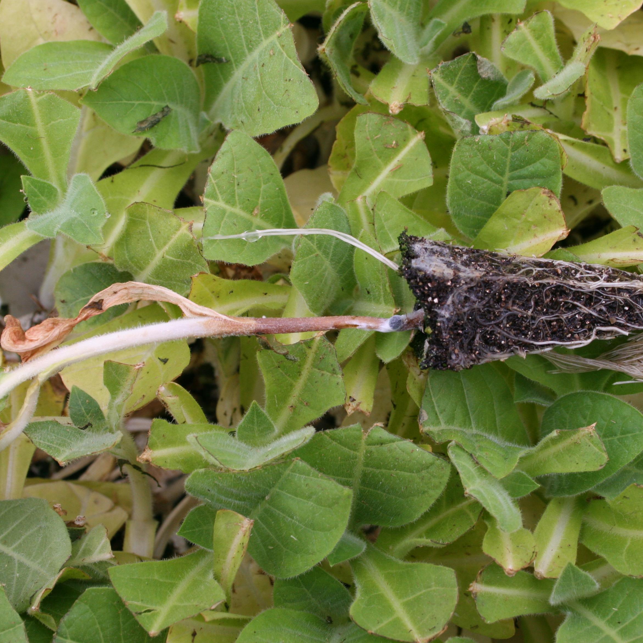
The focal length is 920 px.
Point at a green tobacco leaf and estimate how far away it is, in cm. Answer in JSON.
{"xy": [281, 512], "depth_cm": 18.1}
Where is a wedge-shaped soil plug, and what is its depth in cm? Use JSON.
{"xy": [548, 311], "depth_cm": 18.6}
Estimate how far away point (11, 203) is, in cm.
24.3
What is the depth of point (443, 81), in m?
0.206
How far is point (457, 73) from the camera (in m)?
0.207
